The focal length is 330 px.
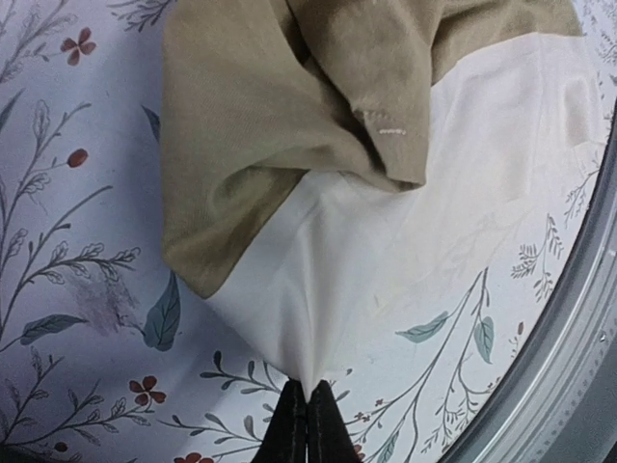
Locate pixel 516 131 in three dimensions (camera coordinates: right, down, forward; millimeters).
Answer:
(106, -48, 137)

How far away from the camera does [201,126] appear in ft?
0.271

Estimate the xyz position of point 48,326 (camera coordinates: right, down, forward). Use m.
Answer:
(-0.098, 0.038, 0.094)

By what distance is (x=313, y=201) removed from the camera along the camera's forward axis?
0.349 feet

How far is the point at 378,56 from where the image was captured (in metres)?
0.092

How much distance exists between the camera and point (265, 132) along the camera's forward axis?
8.5 cm

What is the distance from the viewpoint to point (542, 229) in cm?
15.6

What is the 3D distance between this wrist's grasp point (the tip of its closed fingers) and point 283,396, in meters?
0.016

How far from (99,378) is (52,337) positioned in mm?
25

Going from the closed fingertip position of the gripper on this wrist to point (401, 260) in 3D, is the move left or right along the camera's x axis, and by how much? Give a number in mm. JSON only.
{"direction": "right", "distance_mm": 39}

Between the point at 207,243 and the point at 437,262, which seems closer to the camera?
the point at 207,243

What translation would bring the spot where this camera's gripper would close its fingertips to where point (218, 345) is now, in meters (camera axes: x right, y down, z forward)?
(-0.033, -0.008, 0.020)

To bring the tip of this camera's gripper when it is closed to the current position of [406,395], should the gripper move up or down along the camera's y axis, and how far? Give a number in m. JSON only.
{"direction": "down", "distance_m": 0.031}

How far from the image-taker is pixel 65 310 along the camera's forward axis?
0.096 m

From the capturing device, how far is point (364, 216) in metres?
0.113

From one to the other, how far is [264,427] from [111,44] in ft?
0.534

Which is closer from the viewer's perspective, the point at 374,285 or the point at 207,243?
the point at 207,243

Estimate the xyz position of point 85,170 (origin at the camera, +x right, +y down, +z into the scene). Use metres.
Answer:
(-0.075, -0.019, 0.094)

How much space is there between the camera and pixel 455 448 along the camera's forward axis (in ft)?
0.541

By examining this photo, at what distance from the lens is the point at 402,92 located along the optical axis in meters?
0.095

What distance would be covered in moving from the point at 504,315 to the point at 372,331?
0.085m

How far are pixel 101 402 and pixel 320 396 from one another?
0.094 metres

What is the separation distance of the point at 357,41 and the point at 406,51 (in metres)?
0.017

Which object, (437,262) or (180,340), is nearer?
(180,340)

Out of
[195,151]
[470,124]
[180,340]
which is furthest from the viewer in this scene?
[470,124]

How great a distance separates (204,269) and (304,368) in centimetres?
4.3

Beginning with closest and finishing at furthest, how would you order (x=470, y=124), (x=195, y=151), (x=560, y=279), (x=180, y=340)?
1. (x=195, y=151)
2. (x=180, y=340)
3. (x=470, y=124)
4. (x=560, y=279)
